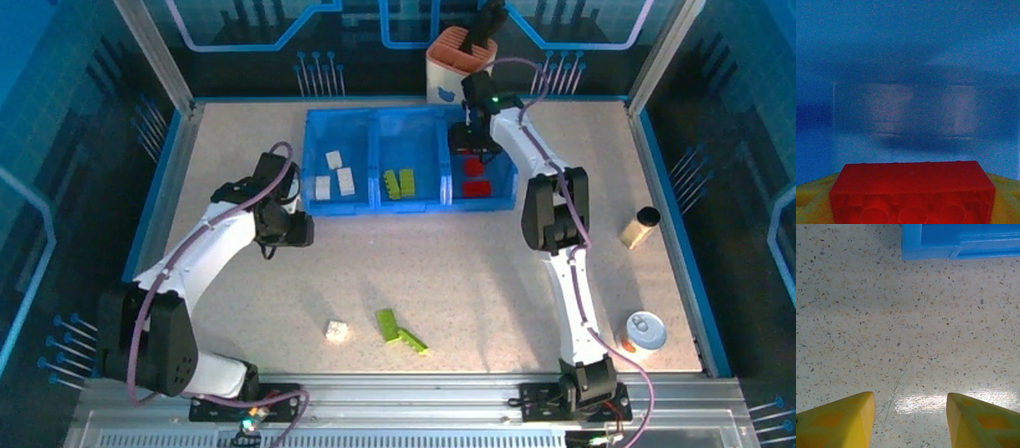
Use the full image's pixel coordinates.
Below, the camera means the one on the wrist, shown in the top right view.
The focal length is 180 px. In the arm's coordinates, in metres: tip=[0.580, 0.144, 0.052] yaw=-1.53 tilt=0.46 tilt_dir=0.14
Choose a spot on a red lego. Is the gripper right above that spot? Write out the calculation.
Red lego: pixel (912, 189)
Where the gripper would land: (912, 181)
Error right in the image ≈ 0.000 m
Error up in the image ≈ 0.006 m (as if seen from straight overhead; perspective puts the point's pixel below the landing spot)
Image right, in the arm's axes = (cos(yaw), sin(yaw)) = (cos(-1.53), sin(-1.53)) = (0.041, -0.999)
Image up, in the arm's axes = (-sin(yaw), cos(yaw)) = (0.999, 0.041)
Move = error right × image right + error up × image up = 0.000 × (0.041, -0.999) + 0.006 × (0.999, 0.041) = (0.006, 0.000) m
New position = tip + move = (0.580, 0.144) + (0.006, 0.000) = (0.586, 0.144) m
Distance to move = √(0.006² + 0.000²) = 0.006 m
Lined up (within 0.02 m)? 0.006 < 0.02, so yes
